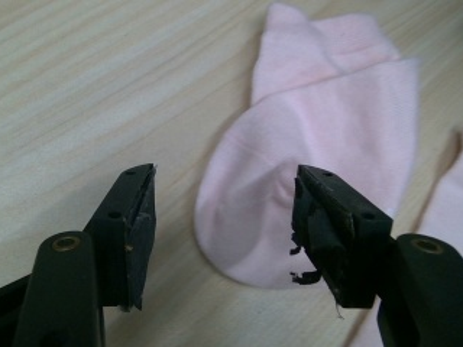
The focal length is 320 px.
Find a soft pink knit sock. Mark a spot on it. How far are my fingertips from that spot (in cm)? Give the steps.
Where the fingertips would meet: pixel (225, 194), depth: about 11.4 cm
Soft pink knit sock: pixel (329, 119), depth: about 13.1 cm
Ahead = object depth - fingertip depth = 13.1 - 11.4 = 1.7 cm
Right of the fingertips: about 4.5 cm
Down from the fingertips: about -3.0 cm
Straight-line distance = sqrt(ahead^2 + right^2 + down^2) = sqrt(1.7^2 + 4.5^2 + (-3.0)^2) = 5.7 cm
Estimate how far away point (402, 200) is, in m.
0.14
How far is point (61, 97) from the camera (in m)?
0.13
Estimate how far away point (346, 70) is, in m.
0.14
